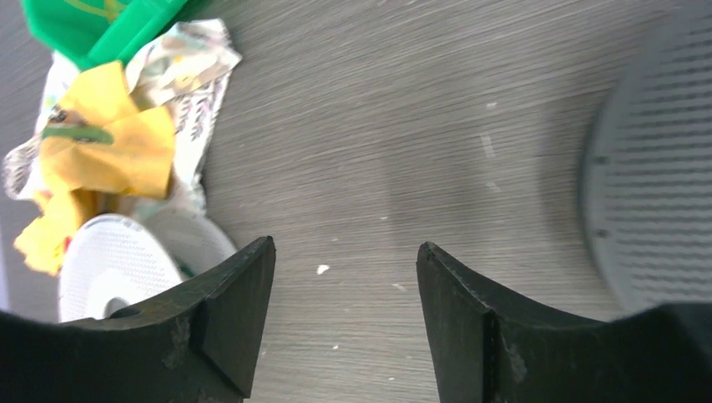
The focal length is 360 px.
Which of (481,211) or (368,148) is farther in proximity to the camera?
(368,148)

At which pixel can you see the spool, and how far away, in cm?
(123, 262), 30.0 cm

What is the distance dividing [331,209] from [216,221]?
0.128m

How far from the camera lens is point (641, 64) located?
0.139 m

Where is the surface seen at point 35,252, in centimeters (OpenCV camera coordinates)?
(-40.7, 6.0, 46.2)

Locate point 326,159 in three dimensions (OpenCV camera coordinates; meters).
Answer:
(-0.020, -0.036, 0.285)

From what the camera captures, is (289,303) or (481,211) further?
(289,303)

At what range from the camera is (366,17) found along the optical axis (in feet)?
0.860

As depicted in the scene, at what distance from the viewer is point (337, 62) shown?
27.5cm

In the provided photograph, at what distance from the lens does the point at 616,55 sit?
196mm

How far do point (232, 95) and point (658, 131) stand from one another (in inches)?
11.88

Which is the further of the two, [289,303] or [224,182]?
[224,182]

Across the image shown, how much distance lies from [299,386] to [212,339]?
25.6cm

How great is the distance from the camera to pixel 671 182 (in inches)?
5.40

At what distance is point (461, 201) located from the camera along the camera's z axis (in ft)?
0.785

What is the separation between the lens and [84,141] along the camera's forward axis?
0.345 meters

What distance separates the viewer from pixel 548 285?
21.8 cm

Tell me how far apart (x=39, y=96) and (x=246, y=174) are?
1.252ft
